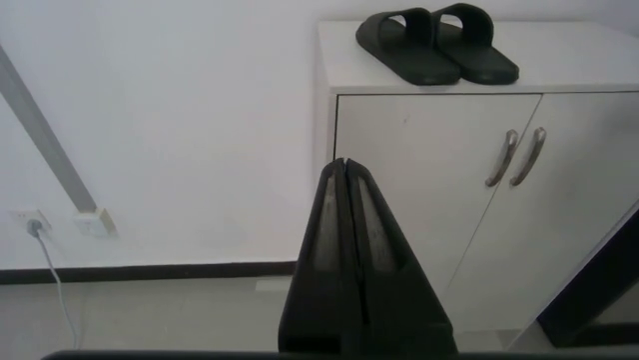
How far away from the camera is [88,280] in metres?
0.902

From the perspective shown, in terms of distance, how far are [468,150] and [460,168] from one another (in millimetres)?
28

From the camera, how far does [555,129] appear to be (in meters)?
0.396

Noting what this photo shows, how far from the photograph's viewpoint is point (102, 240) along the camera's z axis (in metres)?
0.819

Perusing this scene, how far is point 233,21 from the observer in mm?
533

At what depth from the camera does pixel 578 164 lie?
0.436 metres

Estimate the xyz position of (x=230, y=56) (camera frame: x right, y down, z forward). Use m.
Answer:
(-0.154, -0.220, 0.567)

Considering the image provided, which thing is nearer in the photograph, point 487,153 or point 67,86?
point 487,153

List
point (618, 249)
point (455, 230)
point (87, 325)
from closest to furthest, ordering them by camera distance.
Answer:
point (455, 230) < point (618, 249) < point (87, 325)

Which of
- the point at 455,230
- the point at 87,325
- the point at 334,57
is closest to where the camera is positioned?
the point at 334,57

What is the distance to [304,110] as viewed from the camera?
24.92 inches

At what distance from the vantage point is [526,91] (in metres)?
0.359

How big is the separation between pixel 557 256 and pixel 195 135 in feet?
2.348

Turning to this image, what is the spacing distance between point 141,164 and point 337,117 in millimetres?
521

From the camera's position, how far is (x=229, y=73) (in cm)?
58.5

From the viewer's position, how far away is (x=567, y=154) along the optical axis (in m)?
0.423

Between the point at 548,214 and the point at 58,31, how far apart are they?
0.829 m

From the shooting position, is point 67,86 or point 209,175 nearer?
point 67,86

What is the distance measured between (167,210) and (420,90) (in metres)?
0.656

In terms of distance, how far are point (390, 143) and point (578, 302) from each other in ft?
2.351

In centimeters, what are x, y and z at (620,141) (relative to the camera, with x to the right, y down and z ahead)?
(39.5, -5.3, 41.8)

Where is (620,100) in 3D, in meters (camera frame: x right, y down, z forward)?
(0.357, -0.096, 0.379)

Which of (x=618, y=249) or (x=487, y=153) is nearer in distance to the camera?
(x=487, y=153)
